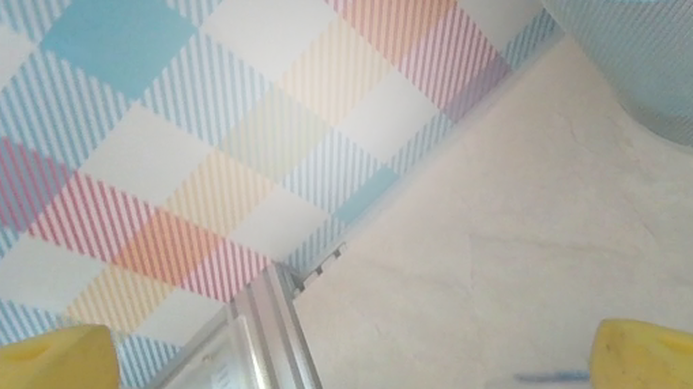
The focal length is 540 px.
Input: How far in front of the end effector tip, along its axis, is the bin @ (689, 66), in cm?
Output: approx. 21.8 centimetres
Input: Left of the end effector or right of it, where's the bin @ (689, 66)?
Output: right
